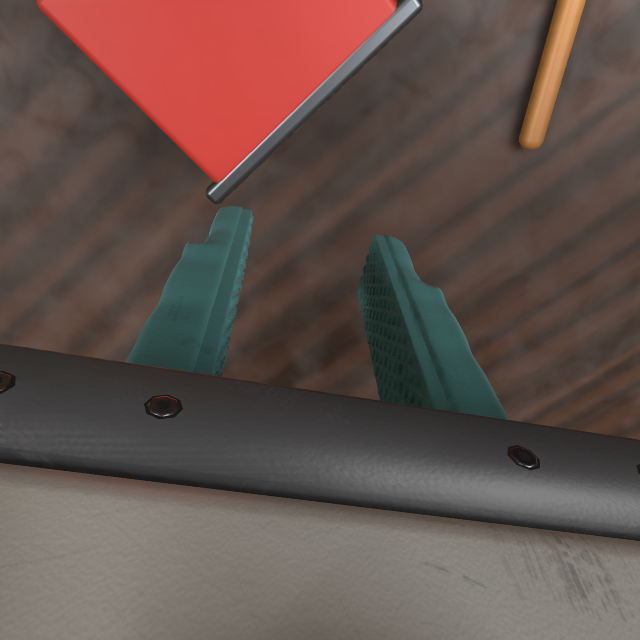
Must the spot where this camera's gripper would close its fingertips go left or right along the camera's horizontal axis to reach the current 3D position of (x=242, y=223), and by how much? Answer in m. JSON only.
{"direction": "left", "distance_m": 0.020}

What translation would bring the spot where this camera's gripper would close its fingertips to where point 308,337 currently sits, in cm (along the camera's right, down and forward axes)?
(-0.7, 4.0, 32.5)

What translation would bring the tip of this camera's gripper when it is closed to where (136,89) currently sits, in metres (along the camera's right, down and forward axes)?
(-0.096, -0.102, 0.102)

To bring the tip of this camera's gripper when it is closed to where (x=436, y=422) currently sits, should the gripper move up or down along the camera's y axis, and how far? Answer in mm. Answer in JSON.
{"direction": "down", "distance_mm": 39}

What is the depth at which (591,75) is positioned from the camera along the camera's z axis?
0.40m

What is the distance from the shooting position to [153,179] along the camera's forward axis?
1.399 feet

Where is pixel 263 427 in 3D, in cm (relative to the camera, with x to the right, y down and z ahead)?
(-0.7, 1.4, 6.9)

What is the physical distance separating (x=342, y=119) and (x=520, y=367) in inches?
12.07

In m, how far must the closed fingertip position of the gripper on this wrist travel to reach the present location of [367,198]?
0.27

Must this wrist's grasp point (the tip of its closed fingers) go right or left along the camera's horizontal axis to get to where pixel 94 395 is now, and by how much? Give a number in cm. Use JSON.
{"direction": "left", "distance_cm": 2.4}

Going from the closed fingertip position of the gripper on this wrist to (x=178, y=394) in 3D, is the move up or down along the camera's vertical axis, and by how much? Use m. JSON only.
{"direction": "down", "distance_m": 0.033}

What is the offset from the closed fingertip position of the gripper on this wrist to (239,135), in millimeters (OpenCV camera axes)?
(-42, -82, 116)

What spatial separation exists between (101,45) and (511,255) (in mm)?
360

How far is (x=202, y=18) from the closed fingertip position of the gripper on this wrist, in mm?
168

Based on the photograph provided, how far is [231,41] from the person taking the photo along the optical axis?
0.906 ft

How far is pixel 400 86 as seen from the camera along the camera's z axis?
0.40 metres

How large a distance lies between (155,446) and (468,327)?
0.48 metres

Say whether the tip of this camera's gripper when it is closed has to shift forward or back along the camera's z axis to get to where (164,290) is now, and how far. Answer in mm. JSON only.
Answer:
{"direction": "back", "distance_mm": 68}

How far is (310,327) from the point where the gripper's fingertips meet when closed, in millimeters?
321

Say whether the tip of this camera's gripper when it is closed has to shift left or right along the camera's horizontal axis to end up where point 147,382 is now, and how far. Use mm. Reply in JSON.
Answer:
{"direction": "left", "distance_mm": 19}
